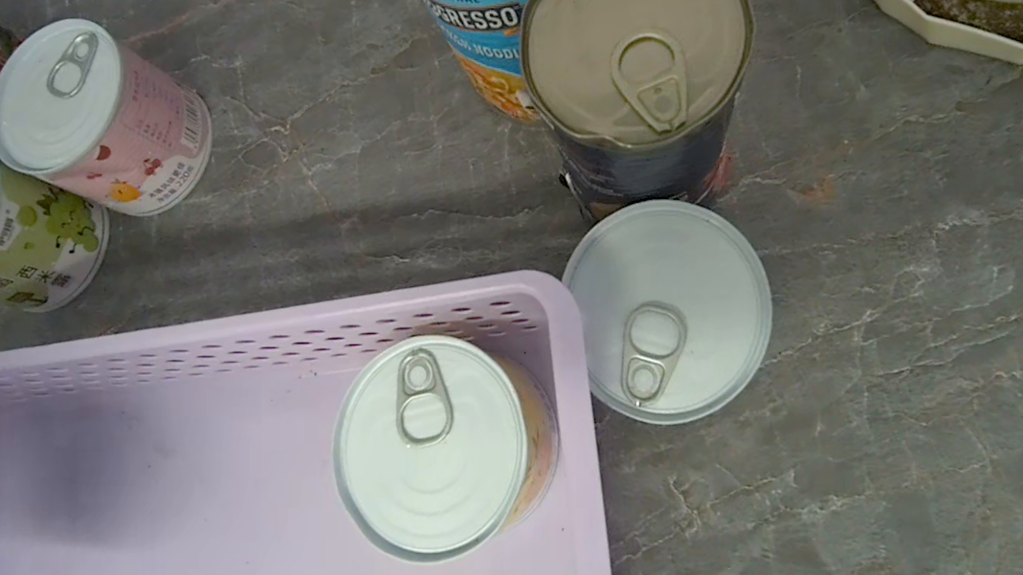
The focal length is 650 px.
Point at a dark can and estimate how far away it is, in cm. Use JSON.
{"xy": [641, 12], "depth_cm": 20.7}
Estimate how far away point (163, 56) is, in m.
0.377
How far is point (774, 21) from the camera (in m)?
0.309
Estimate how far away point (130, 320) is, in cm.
34.3
